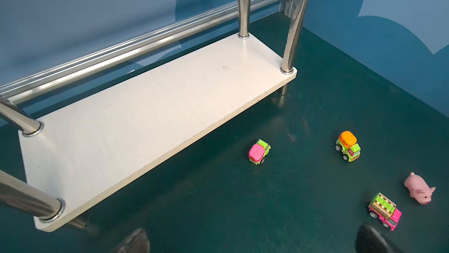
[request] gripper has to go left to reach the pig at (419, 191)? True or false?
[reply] False
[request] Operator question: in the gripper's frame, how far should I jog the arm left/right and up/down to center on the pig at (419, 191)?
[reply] 30.5 centimetres to the right, 18.6 centimetres down
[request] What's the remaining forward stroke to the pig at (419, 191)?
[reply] Approx. 20.9 centimetres
